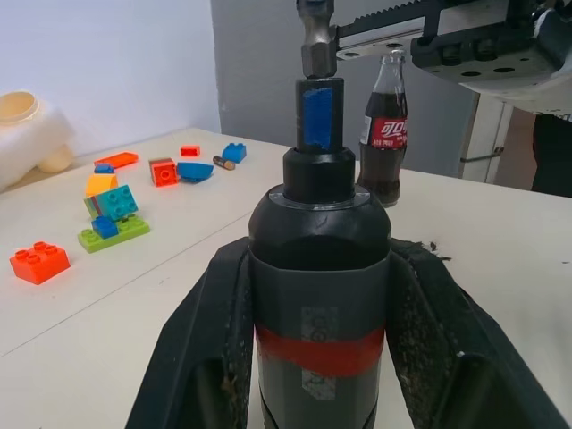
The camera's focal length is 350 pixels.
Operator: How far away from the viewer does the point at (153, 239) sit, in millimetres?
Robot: 364
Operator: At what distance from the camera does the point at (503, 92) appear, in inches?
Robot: 5.3
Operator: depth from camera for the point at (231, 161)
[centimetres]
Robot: 56.0
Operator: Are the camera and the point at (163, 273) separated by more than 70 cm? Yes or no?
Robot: No
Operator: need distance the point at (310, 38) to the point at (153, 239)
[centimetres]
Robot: 32.4
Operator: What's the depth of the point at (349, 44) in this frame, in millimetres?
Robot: 129
